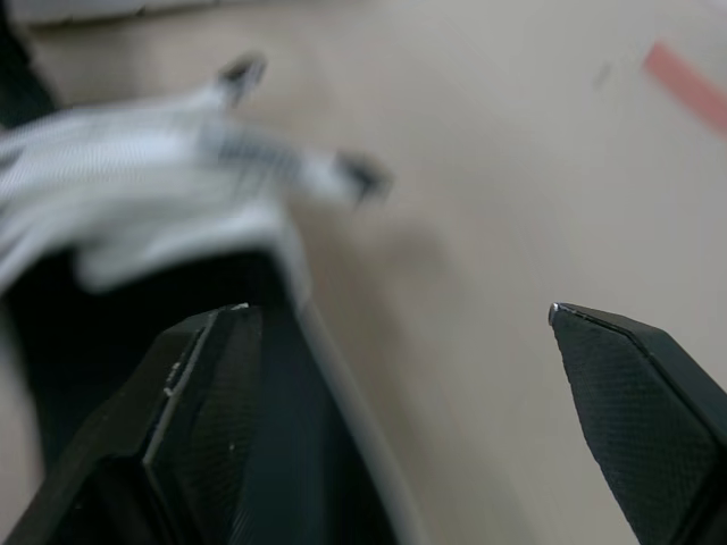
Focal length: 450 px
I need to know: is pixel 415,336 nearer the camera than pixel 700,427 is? no
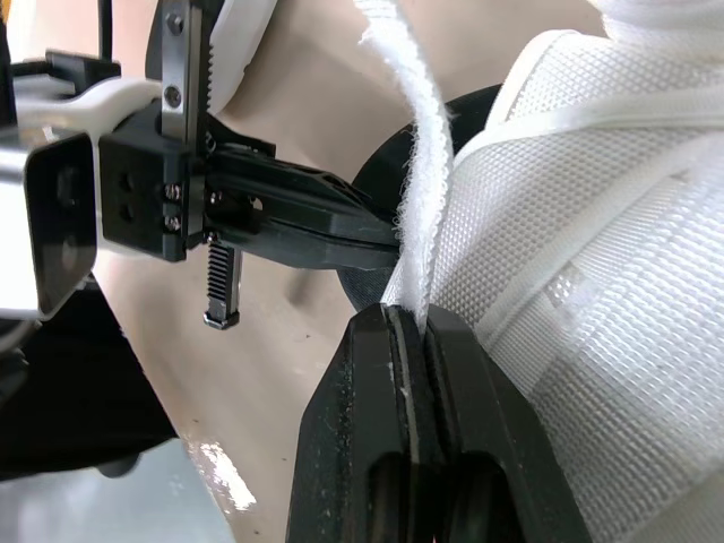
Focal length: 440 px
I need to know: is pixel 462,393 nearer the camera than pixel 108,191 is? yes
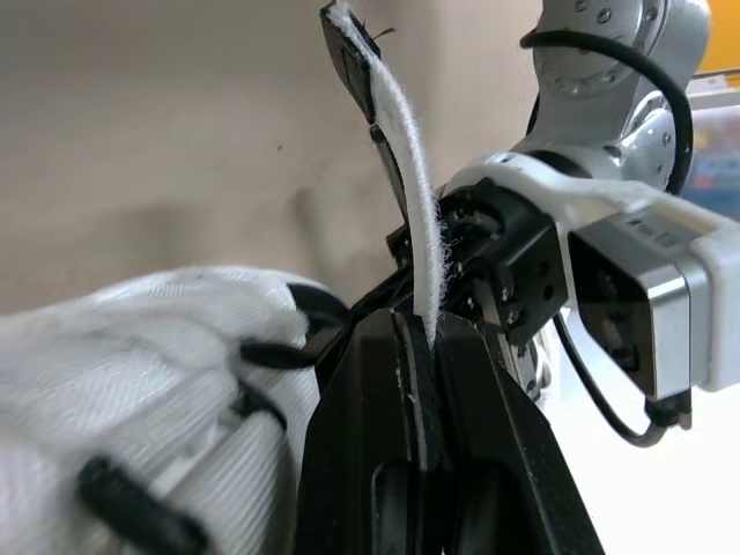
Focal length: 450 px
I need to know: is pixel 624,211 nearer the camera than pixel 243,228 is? yes
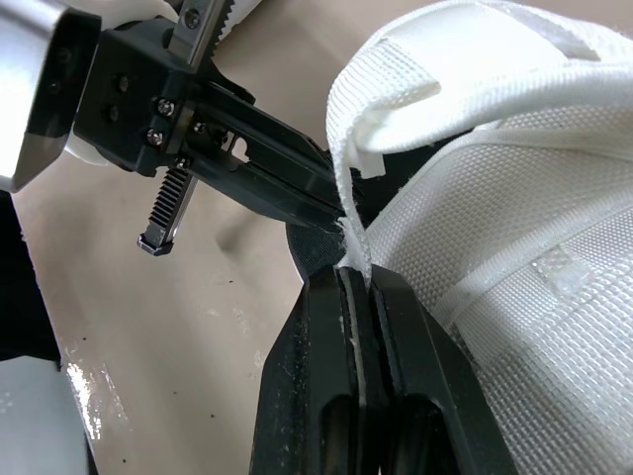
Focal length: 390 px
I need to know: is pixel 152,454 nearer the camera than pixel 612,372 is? no
